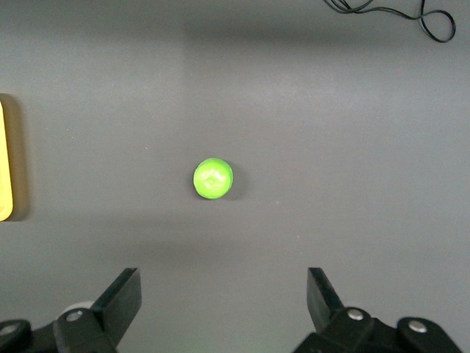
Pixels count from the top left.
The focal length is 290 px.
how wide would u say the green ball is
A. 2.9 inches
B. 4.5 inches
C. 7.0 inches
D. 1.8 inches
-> A
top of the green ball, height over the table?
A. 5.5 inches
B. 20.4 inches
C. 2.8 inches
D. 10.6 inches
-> C
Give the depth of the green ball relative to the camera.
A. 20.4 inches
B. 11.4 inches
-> A
